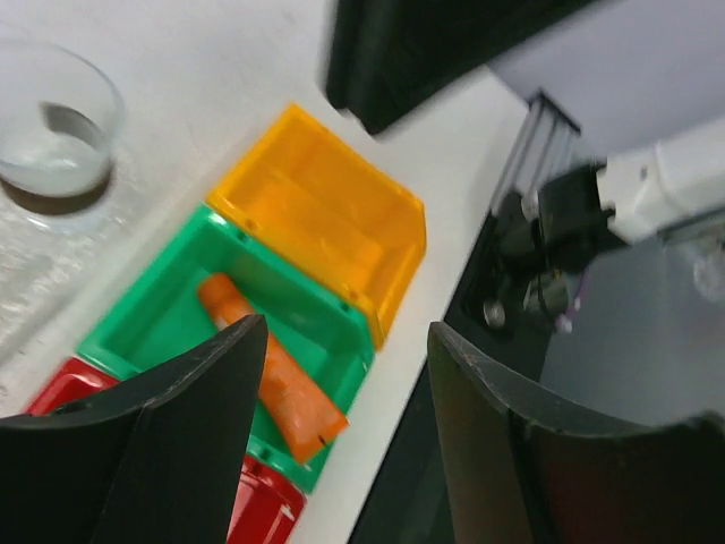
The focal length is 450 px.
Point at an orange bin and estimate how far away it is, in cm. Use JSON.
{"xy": [300, 193], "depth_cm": 42.5}
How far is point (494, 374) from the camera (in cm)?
9.5
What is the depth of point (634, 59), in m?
0.584
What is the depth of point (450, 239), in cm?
49.9
